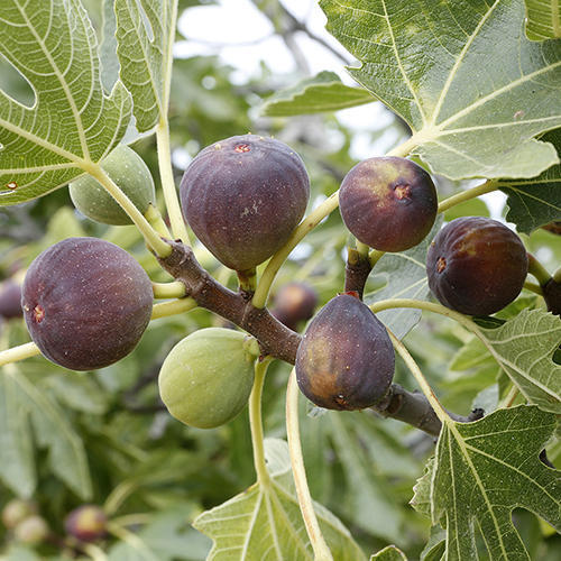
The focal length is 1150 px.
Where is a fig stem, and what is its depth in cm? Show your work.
Position in the image: (258, 422)
Opposite edges: (258, 360), (260, 485)
Size in pixels = √((260 - 258)² + (485 - 360)²) = 125 px
Actual size ≈ 5.1 cm
Depth = focal length × actual size / size in pixels = 1150 × 5.1 / 125 = 46.9 cm
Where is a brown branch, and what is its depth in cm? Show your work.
Position in the image: (284, 336)
Opposite edges: (158, 259), (468, 421)
Size in pixels = √((468 - 158)² + (421 - 259)²) = 350 px
Actual size ≈ 13.0 cm
Depth = focal length × actual size / size in pixels = 1150 × 13.0 / 350 = 42.7 cm
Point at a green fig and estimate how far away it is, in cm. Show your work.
Position in the image: (208, 377)
Opposite edges: (178, 420), (239, 332)
Size in pixels = √((239 - 178)² + (420 - 332)²) = 107 px
Actual size ≈ 4.1 cm
Depth = focal length × actual size / size in pixels = 1150 × 4.1 / 107 = 44.1 cm
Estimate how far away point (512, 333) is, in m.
0.420
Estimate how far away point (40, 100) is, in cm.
39.1
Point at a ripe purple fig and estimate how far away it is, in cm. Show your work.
Position in the image: (245, 198)
Opposite edges: (215, 256), (273, 139)
Size in pixels = √((273 - 215)² + (256 - 139)²) = 131 px
Actual size ≈ 4.5 cm
Depth = focal length × actual size / size in pixels = 1150 × 4.5 / 131 = 39.5 cm
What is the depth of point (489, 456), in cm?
41.1
